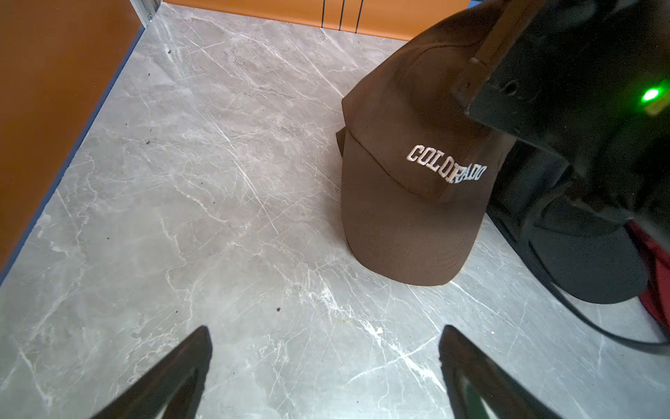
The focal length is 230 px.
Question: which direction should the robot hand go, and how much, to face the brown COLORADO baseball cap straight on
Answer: 85 millimeters to the right and 27 millimeters up, roughly.

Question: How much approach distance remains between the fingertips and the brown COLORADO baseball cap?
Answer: Around 144 millimeters forward.

